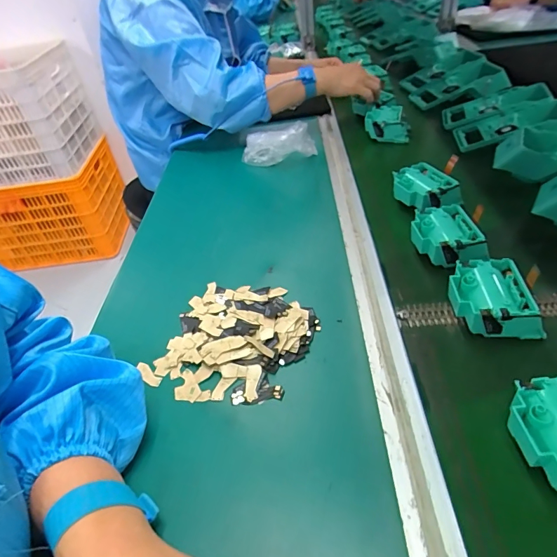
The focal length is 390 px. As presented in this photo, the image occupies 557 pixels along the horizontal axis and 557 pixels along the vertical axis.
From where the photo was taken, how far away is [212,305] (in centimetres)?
44.3

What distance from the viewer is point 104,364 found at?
1.036 ft

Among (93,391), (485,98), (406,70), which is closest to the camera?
(93,391)

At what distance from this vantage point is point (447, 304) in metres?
0.407

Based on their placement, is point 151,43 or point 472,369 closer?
point 472,369

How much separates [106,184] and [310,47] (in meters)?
1.059

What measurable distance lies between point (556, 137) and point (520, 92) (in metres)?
0.216

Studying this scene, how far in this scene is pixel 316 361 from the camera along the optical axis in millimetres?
381

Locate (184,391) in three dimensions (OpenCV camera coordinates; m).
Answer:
(-0.088, 0.106, 0.368)

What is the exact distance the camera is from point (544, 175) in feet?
1.850

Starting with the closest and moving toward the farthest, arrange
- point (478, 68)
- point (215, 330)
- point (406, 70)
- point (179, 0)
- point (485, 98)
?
point (215, 330)
point (179, 0)
point (485, 98)
point (478, 68)
point (406, 70)

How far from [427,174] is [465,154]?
183mm

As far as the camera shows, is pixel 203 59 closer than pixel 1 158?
Yes

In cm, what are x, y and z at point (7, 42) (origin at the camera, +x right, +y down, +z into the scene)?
(-109.2, -95.1, 157.7)

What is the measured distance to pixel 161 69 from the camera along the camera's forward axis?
2.391 feet

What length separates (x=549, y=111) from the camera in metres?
0.687

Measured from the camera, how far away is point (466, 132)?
73.1 cm

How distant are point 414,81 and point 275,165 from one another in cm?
51.6

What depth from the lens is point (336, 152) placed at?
2.317 feet

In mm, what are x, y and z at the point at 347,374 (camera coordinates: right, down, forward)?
(65, 89, 364)

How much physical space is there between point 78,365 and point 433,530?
0.280 metres

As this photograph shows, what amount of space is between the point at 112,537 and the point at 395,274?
14.39 inches

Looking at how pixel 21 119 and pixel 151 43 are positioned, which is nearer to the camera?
pixel 151 43
